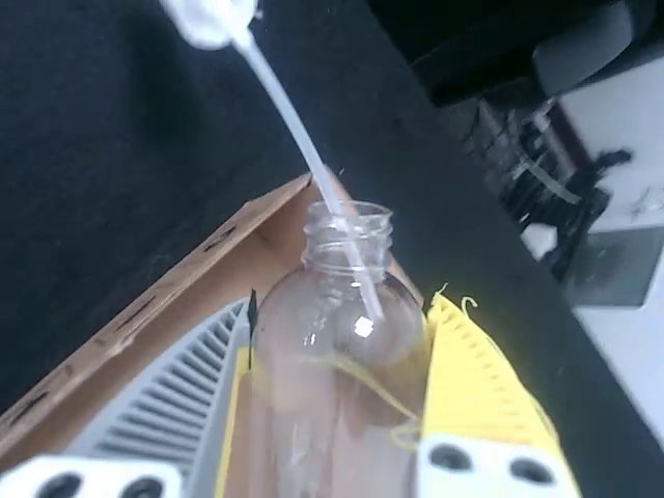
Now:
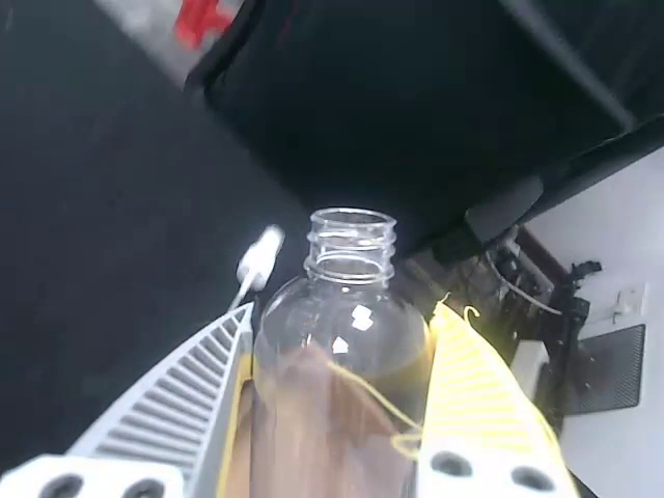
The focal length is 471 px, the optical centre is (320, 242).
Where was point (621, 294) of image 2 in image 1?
[651, 190]
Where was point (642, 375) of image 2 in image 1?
[656, 277]
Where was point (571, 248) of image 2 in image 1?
[605, 131]
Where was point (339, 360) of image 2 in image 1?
moved
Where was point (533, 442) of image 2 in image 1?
on the gripper
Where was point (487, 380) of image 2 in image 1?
on the gripper
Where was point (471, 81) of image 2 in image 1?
out of view
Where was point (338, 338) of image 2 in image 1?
moved
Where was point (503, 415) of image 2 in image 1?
on the gripper
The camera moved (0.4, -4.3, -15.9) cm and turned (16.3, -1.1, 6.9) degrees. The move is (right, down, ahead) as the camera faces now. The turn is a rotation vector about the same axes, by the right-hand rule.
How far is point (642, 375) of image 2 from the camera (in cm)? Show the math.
Match in image 1: (656, 277)
Lens distortion: small
Corrected for the turn = (656, 277) rotated by (-16.3, 1.1, -6.9) degrees = (698, 374)
Parallax in x = 698 - 642 = 56 px
Pixels from centre = 698 - 320 = 378 px
Depth = (focal length * move right - pixels from centre * move ahead) / parallax = (471 * 0.4 - 378 * (-15.9)) / 56 = (188.4 - (-6010.2)) / 56 = 6198.6 / 56 = 110.7 cm
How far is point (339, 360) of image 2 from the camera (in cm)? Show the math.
Match in image 1: it moved, so can't triangulate
Estimated depth ~ 10.2 cm
